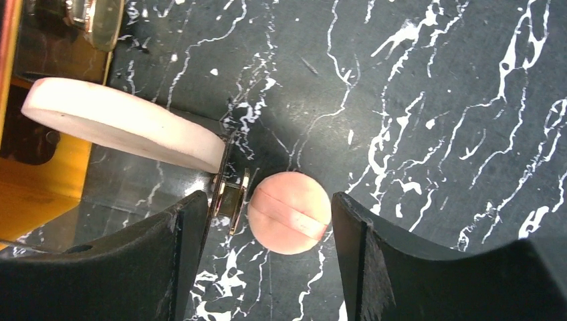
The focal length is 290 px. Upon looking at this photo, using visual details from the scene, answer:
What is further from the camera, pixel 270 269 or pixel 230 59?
pixel 270 269

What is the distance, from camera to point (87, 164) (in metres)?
0.195

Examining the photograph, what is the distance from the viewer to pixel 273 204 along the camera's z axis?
197 millimetres

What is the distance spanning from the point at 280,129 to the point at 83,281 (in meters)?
0.156

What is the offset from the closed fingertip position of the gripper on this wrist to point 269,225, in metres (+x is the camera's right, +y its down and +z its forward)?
(-0.002, 0.025, 0.050)

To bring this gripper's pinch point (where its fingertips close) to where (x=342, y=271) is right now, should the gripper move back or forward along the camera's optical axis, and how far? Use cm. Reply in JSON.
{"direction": "back", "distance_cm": 2.2}

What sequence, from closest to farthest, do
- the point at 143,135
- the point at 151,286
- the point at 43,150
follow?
1. the point at 151,286
2. the point at 143,135
3. the point at 43,150

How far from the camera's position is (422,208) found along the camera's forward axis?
0.722 feet

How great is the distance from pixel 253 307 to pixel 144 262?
169 millimetres

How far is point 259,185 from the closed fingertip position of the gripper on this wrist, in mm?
51

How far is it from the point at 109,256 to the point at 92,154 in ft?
0.515

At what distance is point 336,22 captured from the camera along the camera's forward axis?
0.621ft

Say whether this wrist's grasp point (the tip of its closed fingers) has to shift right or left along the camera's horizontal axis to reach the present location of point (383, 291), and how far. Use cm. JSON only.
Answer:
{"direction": "right", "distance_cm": 3.4}

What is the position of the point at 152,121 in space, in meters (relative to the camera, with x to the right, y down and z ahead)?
(-0.050, -0.016, 0.110)

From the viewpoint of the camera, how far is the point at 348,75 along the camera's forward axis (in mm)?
197

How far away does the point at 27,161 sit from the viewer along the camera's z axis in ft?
0.618

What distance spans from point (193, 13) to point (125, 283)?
168 millimetres

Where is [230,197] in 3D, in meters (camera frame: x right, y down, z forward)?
(-0.037, 0.024, 0.202)

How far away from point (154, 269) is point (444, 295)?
77 millimetres

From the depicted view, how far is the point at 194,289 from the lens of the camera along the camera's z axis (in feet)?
0.718

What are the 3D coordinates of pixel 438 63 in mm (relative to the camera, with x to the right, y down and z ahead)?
(108, -70, 200)

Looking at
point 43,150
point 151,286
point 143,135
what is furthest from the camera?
point 43,150

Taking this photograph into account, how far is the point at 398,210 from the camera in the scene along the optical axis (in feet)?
0.718

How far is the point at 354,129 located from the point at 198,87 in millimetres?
110

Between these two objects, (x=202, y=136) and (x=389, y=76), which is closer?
(x=202, y=136)

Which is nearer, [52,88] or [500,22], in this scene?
[52,88]

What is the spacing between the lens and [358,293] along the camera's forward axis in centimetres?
9.9
